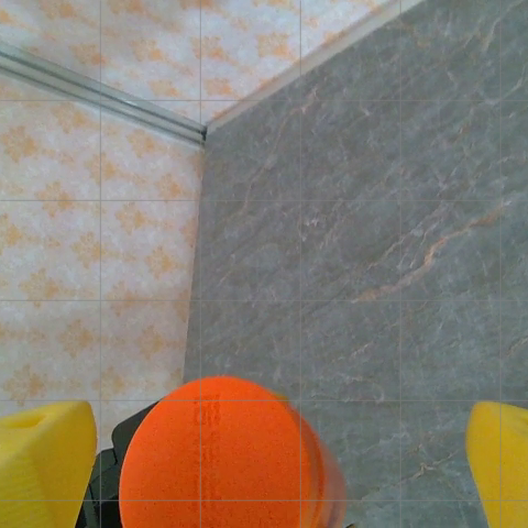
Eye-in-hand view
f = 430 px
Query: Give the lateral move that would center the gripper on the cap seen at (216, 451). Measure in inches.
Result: Left by 0.7 inches
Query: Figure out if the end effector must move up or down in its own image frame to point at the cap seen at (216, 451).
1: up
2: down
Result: 2
